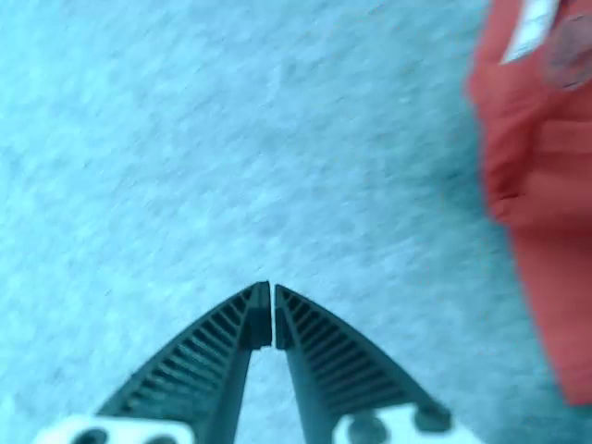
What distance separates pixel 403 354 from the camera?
236 mm

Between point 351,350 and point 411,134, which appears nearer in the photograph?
point 351,350

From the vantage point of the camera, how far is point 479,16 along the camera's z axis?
22.9cm

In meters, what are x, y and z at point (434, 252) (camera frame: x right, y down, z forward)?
(0.078, 0.017, 0.233)

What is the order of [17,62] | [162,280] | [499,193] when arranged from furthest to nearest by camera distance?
[17,62], [162,280], [499,193]

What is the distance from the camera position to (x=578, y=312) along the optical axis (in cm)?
20.8

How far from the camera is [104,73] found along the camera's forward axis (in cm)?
30.2

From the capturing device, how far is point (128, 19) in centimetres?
29.7

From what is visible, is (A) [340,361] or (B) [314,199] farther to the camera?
(B) [314,199]

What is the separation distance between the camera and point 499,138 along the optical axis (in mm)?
207

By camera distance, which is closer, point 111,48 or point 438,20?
point 438,20

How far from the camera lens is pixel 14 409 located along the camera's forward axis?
1.051ft

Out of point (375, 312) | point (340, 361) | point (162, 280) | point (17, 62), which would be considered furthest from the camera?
point (17, 62)

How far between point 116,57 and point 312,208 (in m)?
0.182

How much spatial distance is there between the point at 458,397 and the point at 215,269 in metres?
0.160

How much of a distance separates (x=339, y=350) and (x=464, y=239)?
0.509 feet

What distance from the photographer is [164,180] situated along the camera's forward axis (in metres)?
0.285

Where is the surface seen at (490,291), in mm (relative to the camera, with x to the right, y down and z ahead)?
(105, 37, 224)

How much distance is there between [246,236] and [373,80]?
0.398ft

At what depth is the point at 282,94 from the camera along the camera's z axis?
0.261 m

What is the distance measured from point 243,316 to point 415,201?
0.501ft

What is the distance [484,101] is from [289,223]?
0.125 m

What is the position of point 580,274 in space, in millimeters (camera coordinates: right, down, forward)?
(142, 25, 207)
